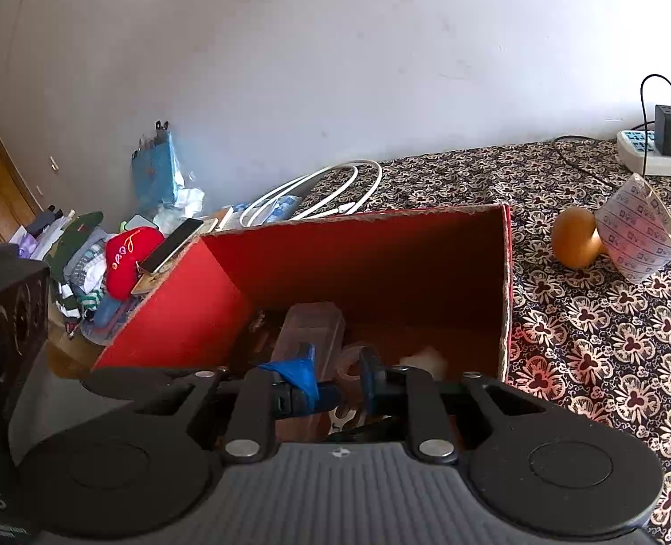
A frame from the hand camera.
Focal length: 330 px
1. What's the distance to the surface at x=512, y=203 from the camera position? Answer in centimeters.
36.1cm
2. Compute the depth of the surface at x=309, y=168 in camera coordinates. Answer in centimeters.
68.0cm
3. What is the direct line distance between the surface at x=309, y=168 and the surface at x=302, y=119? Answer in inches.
4.4in
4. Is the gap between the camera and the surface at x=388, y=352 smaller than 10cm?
no
